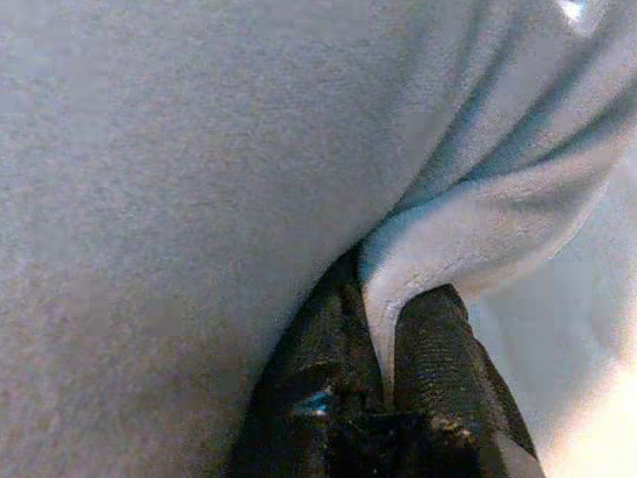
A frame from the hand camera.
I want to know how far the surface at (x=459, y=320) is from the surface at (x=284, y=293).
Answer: Approximately 2.7 cm.
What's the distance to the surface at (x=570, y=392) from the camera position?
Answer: Approximately 17.4 cm.
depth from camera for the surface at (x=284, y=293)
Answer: Approximately 6.8 cm.
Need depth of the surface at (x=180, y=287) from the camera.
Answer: Approximately 5.8 cm.
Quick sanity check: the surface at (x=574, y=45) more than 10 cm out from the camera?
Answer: No.
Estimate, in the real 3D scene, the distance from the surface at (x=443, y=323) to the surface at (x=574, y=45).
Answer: Approximately 5.4 cm.
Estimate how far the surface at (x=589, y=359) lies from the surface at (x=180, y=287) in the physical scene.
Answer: Approximately 17.6 cm.
